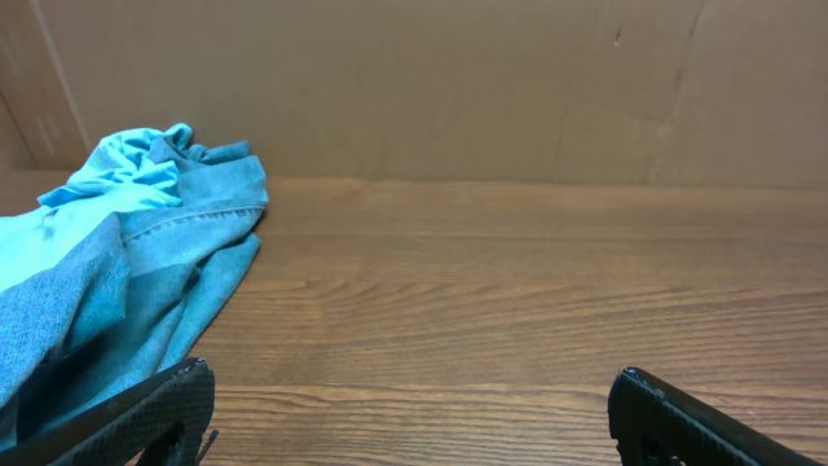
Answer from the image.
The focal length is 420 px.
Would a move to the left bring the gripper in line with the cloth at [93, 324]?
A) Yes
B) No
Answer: A
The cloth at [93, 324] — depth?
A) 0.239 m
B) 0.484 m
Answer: A
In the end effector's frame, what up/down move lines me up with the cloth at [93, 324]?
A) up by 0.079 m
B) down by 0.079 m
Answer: B
